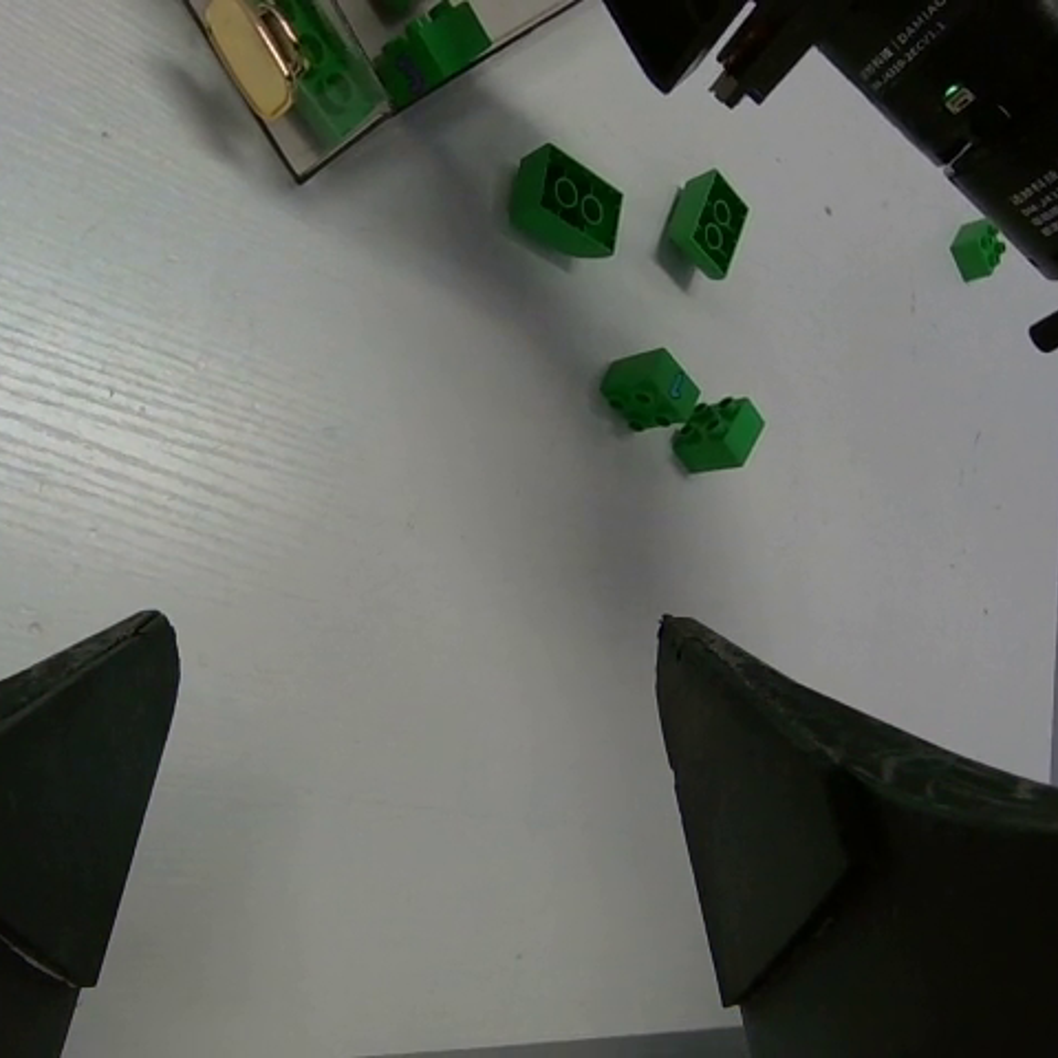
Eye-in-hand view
[INFO] the green brick at (x=649, y=386) measured width: 1.5 inches
[INFO] the lime green lego at (x=565, y=208) width estimate: 2.1 inches
